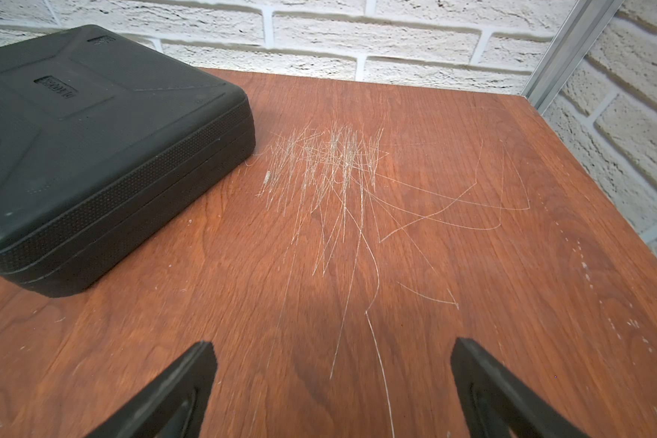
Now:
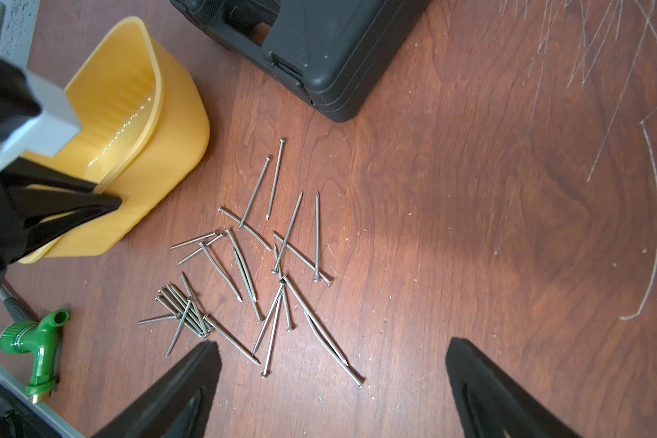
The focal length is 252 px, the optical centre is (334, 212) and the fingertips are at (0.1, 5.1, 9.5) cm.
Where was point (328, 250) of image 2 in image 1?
out of view
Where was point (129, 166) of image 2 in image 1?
out of view
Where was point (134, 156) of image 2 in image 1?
out of view
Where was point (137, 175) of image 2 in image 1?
out of view
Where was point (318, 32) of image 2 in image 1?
[18, 188]
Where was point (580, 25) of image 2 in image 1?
[320, 227]
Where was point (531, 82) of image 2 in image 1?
[285, 268]
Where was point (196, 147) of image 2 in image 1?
out of view
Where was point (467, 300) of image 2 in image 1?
out of view
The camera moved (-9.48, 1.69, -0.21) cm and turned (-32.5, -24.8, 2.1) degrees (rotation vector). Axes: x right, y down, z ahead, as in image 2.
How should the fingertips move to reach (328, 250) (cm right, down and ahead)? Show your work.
In image 1: out of view, so can't triangulate
Estimated depth ≈ 21.9 cm
Right of the camera ≈ -0.5 cm
Down from the camera ≈ 3.0 cm
From the fingertips = (right, down, depth) − fingertips = (-0.5, 3.0, 21.9) − (0.1, 5.1, 9.5) = (-0.6, -2.1, 12.4) cm
Between the fingers? no
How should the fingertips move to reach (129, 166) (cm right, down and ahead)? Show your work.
In image 1: out of view, so can't triangulate
Estimated depth ≈ 21.9 cm
Right of the camera ≈ -17.8 cm
Down from the camera ≈ -3.7 cm
From the fingertips = (right, down, depth) − fingertips = (-17.8, -3.7, 21.9) − (0.1, 5.1, 9.5) = (-17.9, -8.8, 12.4) cm
Between the fingers? no
